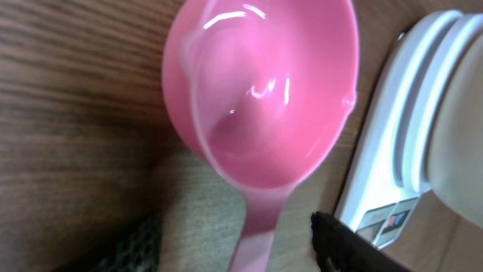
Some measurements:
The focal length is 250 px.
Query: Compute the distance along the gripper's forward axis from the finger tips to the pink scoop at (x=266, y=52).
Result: 0.033 meters.
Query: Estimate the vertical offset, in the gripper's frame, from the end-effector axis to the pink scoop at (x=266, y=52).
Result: 0.059 meters up.
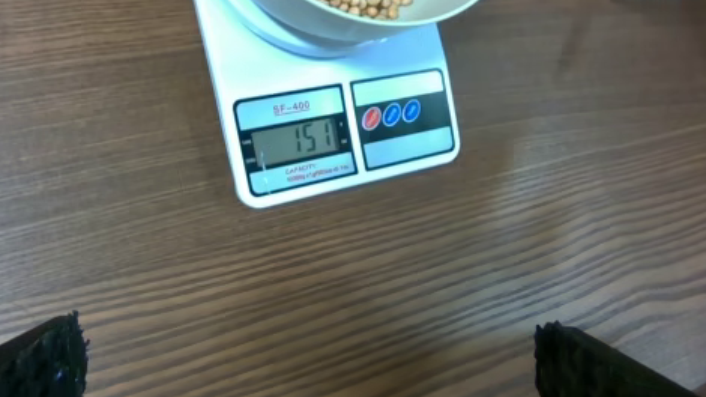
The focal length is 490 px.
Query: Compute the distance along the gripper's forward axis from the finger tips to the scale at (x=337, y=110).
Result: 0.209 meters.
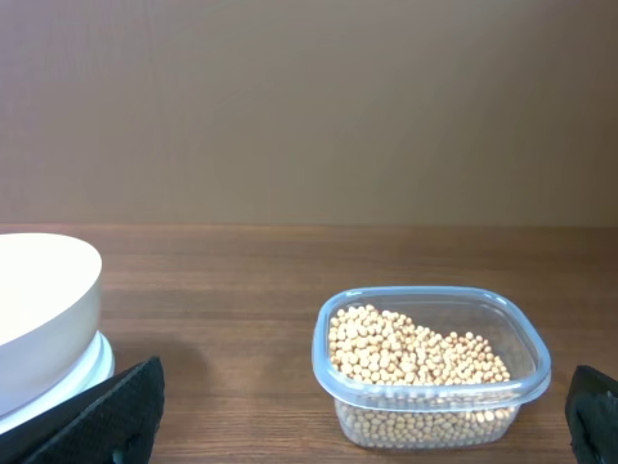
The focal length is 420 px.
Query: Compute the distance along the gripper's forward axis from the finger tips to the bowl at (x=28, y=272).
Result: 0.220 meters.
